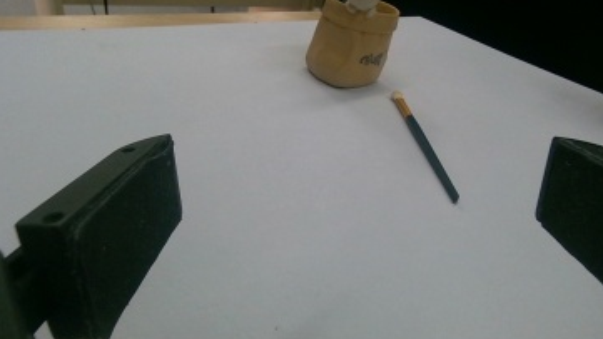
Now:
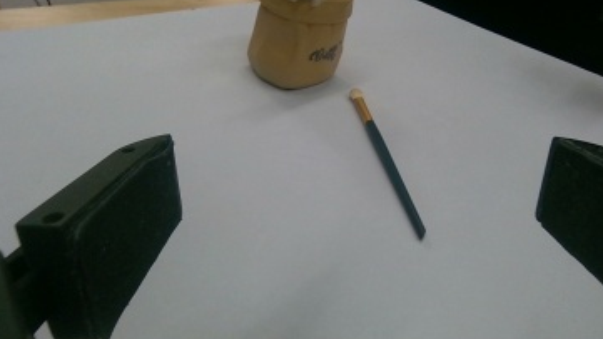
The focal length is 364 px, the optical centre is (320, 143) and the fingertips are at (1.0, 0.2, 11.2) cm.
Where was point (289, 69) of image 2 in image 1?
[343, 70]
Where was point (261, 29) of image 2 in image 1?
[321, 36]
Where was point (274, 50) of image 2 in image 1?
[331, 53]
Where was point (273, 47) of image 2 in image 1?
[330, 50]
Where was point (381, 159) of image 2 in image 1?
[420, 145]
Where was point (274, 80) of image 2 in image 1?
[328, 79]
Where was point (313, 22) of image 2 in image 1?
[366, 31]
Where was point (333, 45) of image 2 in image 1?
[380, 53]
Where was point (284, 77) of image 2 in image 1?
[337, 77]
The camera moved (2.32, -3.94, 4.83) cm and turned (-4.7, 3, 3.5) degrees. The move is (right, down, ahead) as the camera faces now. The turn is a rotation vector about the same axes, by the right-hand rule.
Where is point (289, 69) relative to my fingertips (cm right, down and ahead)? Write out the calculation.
Same point in image 1: (343, 70)
Lens distortion: small
With the camera's turn undone = (343, 70) rotated by (4.7, -3, -3.5) degrees = (319, 38)
Disparity in y = 38 − 69 = -31 px
Pixels from centre = 38 − 143 = -105 px
Depth = (focal length × move down − pixels from centre × move ahead) / disparity = (364 × (-3.94) − (-105) × 4.83) / (-31) = (-1434.16 − (-507.15)) / (-31) = -927.01 / (-31) = 29.9 cm
Right of the camera = (x − centre x) × depth / focal length = (289 − 320) × 29.9 / 364 = -2.5 cm
Down from the camera = (y − centre y) × depth / focal length = (69 − 143) × 29.9 / 364 = -6.1 cm
Offset = (right, down, depth) − fingertips = (-2.5, -6.1, 29.9) − (1.0, 0.2, 11.2) = (-3.5, -6.3, 18.7) cm
Between the fingers? no
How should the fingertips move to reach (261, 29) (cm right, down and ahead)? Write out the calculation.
Same point in image 1: (321, 36)
Lens distortion: small
With the camera's turn undone = (321, 36) rotated by (4.7, -3, -3.5) degrees = (294, 3)
Disparity in x = 294 − 261 = 33 px
Pixels from centre = 294 − 320 = -26 px
Depth = (focal length × move right − pixels from centre × move ahead) / disparity = (364 × 2.32 − (-26) × 4.83) / 33 = (844.48 − (-125.58)) / 33 = 970.06 / 33 = 29.4 cm
Right of the camera = (x − centre x) × depth / focal length = (261 − 320) × 29.4 / 364 = -4.8 cm
Down from the camera = (y − centre y) × depth / focal length = (29 − 143) × 29.4 / 364 = -9.2 cm
Offset = (right, down, depth) − fingertips = (-4.8, -9.2, 29.4) − (1.0, 0.2, 11.2) = (-5.8, -9.4, 18.2) cm
Between the fingers? no
